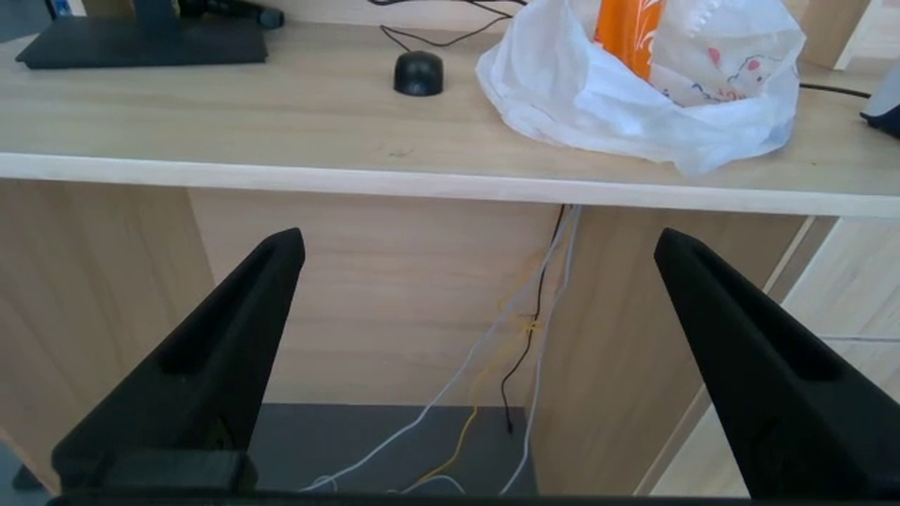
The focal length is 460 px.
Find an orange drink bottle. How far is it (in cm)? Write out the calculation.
Pixel: (626, 21)
Endpoints: (598, 28), (653, 39)
Size in pixels = √((653 - 598)² + (39 - 28)²) = 56 px
Actual size ≈ 5.2 cm
Distance from the camera = focal length · actual size / size in pixels = 460 · 5.2 / 56 = 42.7 cm
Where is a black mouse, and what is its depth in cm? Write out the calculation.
Pixel: (416, 70)
Endpoints: (395, 73), (443, 73)
Size in pixels = 443 - 395 = 48 px
Actual size ≈ 4.8 cm
Distance from the camera = focal length · actual size / size in pixels = 460 · 4.8 / 48 = 46.0 cm
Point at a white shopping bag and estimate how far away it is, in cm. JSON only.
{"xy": [701, 118], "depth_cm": 31.6}
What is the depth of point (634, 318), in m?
0.656
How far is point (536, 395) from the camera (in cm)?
113.0
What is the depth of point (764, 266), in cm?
42.3
